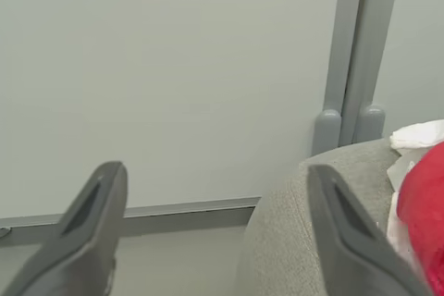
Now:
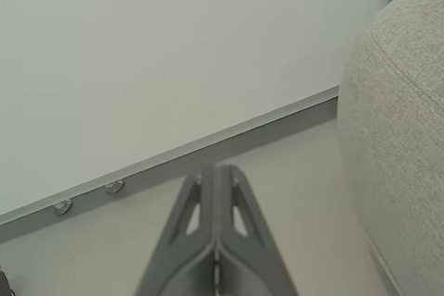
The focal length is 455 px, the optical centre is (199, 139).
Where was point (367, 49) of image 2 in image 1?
[284, 196]
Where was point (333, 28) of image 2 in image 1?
[259, 146]
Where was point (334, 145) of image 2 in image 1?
[230, 253]
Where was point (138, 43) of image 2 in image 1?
[72, 103]
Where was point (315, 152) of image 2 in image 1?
[211, 255]
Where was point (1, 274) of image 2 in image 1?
out of view
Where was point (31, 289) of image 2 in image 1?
out of view
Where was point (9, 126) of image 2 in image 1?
out of view
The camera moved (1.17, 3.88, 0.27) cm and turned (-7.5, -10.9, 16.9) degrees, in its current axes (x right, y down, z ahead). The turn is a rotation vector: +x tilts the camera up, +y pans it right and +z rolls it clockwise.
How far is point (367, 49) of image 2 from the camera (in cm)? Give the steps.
Same point in image 1: (284, 196)
Lens distortion: small
Without the rotation = (284, 196) rotated by (7.5, 10.9, -16.9) degrees = (381, 97)
Disparity in y = 97 - 49 = 48 px
Pixels from centre = 97 - 139 = -42 px
Depth = (focal length · move down - pixels from centre · move ahead) / disparity = (455 · 3.88 - (-42) · 0.27) / 48 = (1765.4 - (-11.34)) / 48 = 1776.74 / 48 = 37.0 cm
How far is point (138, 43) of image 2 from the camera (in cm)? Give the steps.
Same point in image 1: (72, 103)
Lens distortion: small
Without the rotation = (72, 103) rotated by (7.5, 10.9, -16.9) degrees = (146, 71)
Disparity in y = 71 - 43 = 28 px
Pixels from centre = 71 - 139 = -68 px
Depth = (focal length · move down - pixels from centre · move ahead) / disparity = (455 · 3.88 - (-68) · 0.27) / 28 = (1765.4 - (-18.36)) / 28 = 1783.76 / 28 = 63.7 cm
